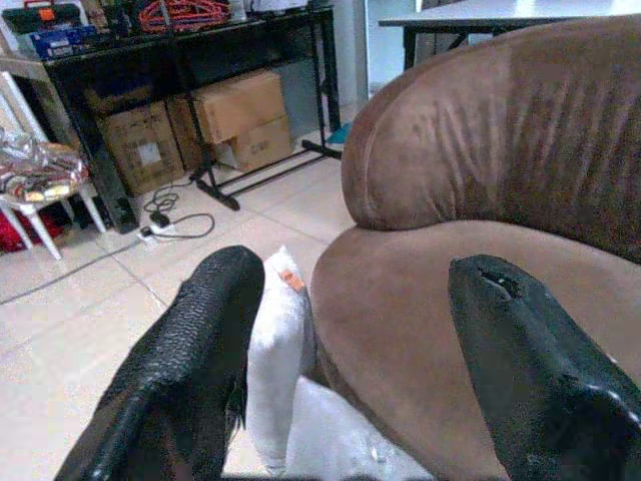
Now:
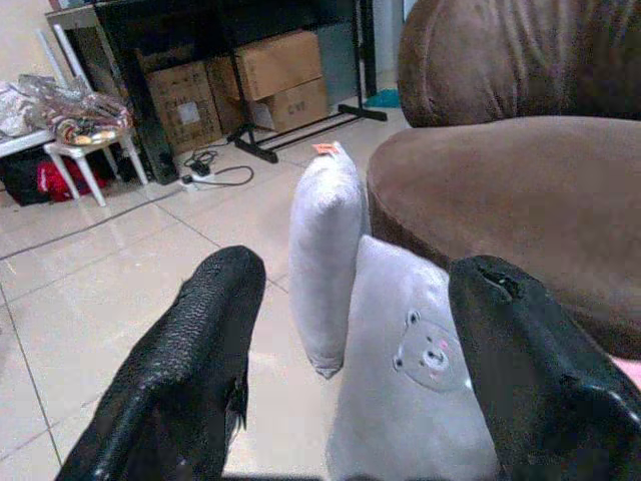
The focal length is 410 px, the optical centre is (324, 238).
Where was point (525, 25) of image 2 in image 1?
[460, 142]
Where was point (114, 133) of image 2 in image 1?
[68, 188]
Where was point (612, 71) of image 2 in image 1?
[538, 191]
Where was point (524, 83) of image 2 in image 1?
[461, 192]
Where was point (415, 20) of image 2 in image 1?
[356, 135]
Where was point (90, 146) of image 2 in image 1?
[42, 202]
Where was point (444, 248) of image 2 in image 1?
[371, 402]
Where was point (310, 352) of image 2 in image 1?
[260, 451]
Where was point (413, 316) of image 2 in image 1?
out of view
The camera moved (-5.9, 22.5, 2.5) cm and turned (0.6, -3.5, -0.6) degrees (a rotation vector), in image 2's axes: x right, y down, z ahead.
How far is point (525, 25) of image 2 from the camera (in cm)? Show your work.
In image 1: (460, 142)
Lens distortion: small
With the camera's turn undone = (460, 142) rotated by (-0.6, 3.5, 0.6) degrees = (489, 146)
Disparity in y = 146 - 25 = 121 px
Pixels from centre = 146 - 238 = -92 px
Depth = (focal length * move down - pixels from centre * move ahead) / disparity = (410 * 22.5 - (-92) * 2.5) / 121 = (9225 - (-230)) / 121 = 9455 / 121 = 78.1 cm
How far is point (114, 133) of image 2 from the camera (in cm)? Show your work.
In image 1: (68, 188)
Lens distortion: small
With the camera's turn undone = (68, 188) rotated by (-0.6, 3.5, 0.6) degrees = (102, 192)
Disparity in y = 192 - 133 = 59 px
Pixels from centre = 192 - 238 = -46 px
Depth = (focal length * move down - pixels from centre * move ahead) / disparity = (410 * 22.5 - (-46) * 2.5) / 59 = (9225 - (-115)) / 59 = 9340 / 59 = 158.3 cm
